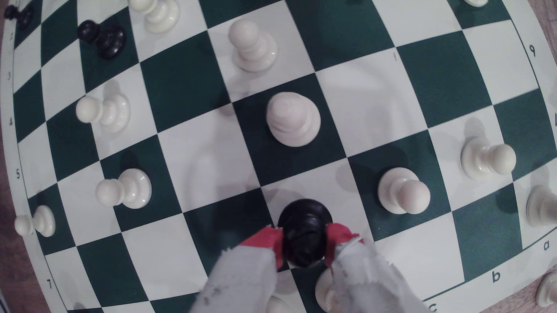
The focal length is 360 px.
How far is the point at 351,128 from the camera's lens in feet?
0.472

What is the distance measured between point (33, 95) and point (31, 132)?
0.076 feet

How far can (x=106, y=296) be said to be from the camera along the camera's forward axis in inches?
6.13

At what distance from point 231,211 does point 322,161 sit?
1.72 inches

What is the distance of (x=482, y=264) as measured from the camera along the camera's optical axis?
0.459 feet

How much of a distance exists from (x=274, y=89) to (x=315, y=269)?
0.254ft

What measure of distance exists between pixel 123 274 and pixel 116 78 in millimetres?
98

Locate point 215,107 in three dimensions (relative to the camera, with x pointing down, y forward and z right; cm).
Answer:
(-2.4, 14.8, -3.3)

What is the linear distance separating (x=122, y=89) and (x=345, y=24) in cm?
10.8

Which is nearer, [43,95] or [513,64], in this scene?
[513,64]

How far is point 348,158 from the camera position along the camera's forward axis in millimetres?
144

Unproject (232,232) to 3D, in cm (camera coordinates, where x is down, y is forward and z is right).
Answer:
(2.9, 14.9, -2.5)

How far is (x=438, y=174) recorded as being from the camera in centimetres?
14.1

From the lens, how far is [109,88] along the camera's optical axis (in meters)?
0.153

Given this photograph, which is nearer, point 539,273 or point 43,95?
point 539,273

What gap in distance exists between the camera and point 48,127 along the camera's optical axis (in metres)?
0.157

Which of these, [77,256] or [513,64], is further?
[77,256]

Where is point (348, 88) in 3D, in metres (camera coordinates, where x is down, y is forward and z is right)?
(-0.031, 0.143, 0.023)

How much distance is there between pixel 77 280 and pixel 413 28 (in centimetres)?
21.8

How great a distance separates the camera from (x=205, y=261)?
150 millimetres

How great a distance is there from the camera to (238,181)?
0.148 m
